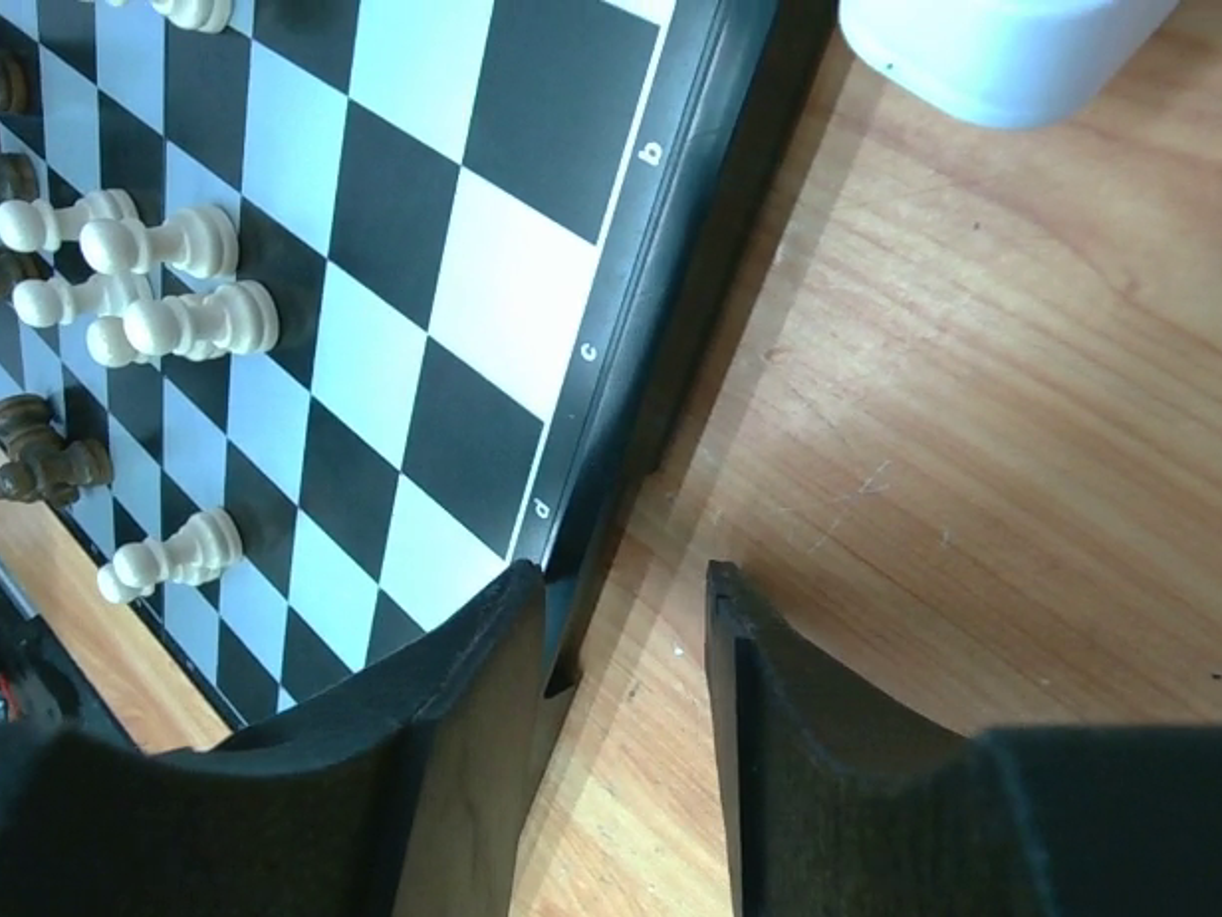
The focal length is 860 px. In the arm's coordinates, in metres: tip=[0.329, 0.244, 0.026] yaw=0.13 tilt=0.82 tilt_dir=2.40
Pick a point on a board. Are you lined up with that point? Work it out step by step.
Board: pixel (485, 167)
Spot straight below the gripper: (667, 561)
Offset right in the picture ≈ -0.023 m
Offset up in the picture ≈ 0.070 m
Picture right, in the arm's axes = (cos(yaw), sin(yaw)) = (cos(0.13), sin(0.13)) = (0.992, 0.130)
Picture up, in the arm's axes = (-sin(yaw), cos(yaw)) = (-0.130, 0.992)
Move = offset right × picture right + offset up × picture up = -0.023 × (0.992, 0.130) + 0.070 × (-0.130, 0.992) = (-0.032, 0.066) m
Target = tip + move = (0.329, 0.244) + (-0.032, 0.066) = (0.297, 0.310) m
Distance to move = √((-0.032)² + 0.066²) = 0.073 m
Lined up (within 0.02 m)? 0.073 ≥ 0.02, so no
